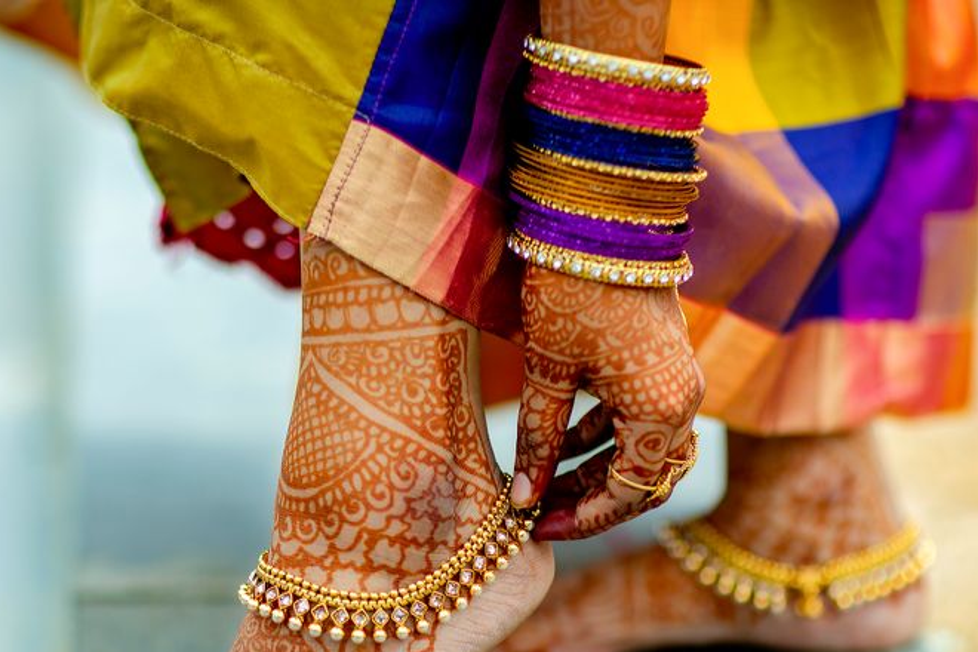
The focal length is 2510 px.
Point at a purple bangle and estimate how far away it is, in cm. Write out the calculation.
Position in the image: (599, 233)
Endpoints: (517, 218), (682, 249)
Span in the image = sqrt((682 - 517)^2 + (249 - 218)^2) = 168 px
Actual span: about 6.1 cm
Distance = focal length * actual span / span in the image = 2510 * 6.1 / 168 = 91.1 cm
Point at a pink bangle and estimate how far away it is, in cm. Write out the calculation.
Position in the image: (617, 102)
Endpoints: (526, 86), (703, 117)
Span in the image = sqrt((703 - 526)^2 + (117 - 86)^2) = 180 px
Actual span: about 6.5 cm
Distance = focal length * actual span / span in the image = 2510 * 6.5 / 180 = 90.6 cm
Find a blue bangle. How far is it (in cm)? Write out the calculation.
Position in the image: (606, 142)
Endpoints: (522, 126), (697, 160)
Span in the image = sqrt((697 - 522)^2 + (160 - 126)^2) = 178 px
Actual span: about 6.5 cm
Distance = focal length * actual span / span in the image = 2510 * 6.5 / 178 = 91.7 cm
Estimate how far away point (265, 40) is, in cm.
93.7
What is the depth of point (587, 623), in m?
1.143
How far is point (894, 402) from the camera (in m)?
1.140
